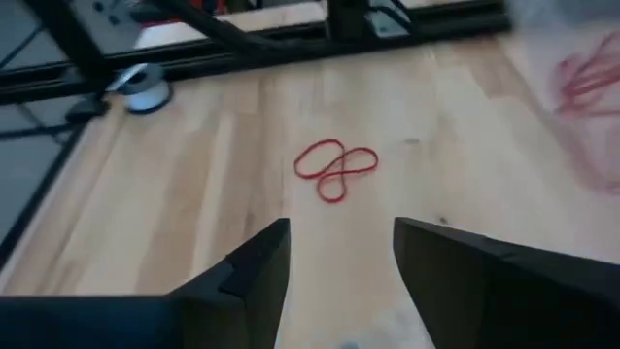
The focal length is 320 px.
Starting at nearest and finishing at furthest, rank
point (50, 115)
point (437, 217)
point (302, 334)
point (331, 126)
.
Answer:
1. point (302, 334)
2. point (437, 217)
3. point (331, 126)
4. point (50, 115)

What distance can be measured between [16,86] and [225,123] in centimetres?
35.8

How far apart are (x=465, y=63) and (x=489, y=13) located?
12.1cm

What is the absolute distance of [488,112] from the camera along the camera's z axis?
349 millimetres

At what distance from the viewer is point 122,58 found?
473 millimetres

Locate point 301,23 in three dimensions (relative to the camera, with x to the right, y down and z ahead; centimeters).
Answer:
(-1.2, -22.7, 47.5)

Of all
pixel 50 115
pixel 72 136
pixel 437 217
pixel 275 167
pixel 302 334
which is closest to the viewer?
pixel 302 334

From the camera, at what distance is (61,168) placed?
37.3 centimetres

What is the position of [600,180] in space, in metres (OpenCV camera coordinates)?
(0.261, 0.005, 0.280)

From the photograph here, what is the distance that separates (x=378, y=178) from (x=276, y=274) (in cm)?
24.3

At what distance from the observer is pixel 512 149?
0.312 meters

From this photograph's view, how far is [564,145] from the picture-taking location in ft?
1.011

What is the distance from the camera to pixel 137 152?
376 mm

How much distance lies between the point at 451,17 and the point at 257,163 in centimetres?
36.6

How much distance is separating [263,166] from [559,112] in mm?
324

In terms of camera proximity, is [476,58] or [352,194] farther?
[476,58]

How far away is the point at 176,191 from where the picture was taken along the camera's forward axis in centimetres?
33.1

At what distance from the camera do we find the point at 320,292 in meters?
0.248

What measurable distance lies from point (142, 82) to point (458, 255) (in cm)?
45.1

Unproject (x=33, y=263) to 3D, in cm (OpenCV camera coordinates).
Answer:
(-26.0, 8.4, 29.5)

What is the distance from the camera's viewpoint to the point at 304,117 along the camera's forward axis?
14.94 inches

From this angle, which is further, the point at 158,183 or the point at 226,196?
the point at 158,183

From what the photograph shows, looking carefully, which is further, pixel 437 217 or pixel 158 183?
pixel 158 183
